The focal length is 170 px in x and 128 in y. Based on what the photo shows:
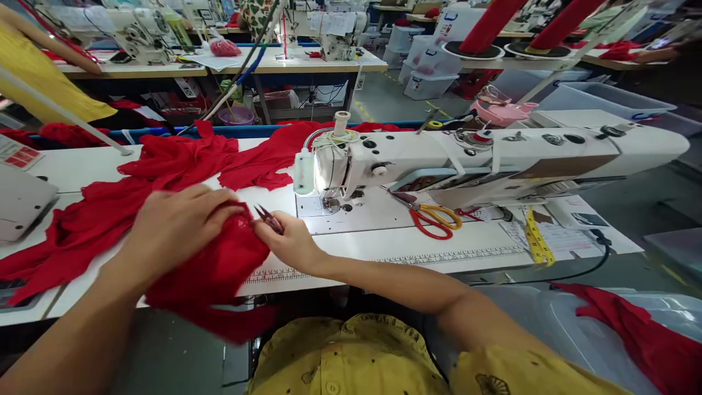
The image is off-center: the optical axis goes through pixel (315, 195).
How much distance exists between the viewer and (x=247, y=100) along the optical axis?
85.37 inches

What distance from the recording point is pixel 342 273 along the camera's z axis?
0.719 ft

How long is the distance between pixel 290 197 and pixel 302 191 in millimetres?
200

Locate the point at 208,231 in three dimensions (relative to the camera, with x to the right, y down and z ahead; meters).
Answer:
(-0.118, 0.052, 0.190)

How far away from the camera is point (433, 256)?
1.111ft

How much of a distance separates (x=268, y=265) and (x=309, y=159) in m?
0.262

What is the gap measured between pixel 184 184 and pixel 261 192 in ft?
0.614

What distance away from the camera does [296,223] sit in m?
0.236

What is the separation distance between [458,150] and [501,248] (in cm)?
33.2

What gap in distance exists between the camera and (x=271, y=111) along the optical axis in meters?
1.569

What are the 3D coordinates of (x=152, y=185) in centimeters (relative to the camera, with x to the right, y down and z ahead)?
(-36.3, -3.3, 38.3)

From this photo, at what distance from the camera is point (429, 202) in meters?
0.421

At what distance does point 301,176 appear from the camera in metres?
0.221

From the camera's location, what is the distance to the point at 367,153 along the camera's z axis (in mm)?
207

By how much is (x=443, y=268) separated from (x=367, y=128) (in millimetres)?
467

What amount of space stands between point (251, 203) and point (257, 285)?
21.7 centimetres

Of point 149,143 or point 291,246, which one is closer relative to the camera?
point 291,246

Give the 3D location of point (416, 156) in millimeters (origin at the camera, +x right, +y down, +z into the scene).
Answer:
(124, -66, 213)

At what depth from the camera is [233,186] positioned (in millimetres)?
408
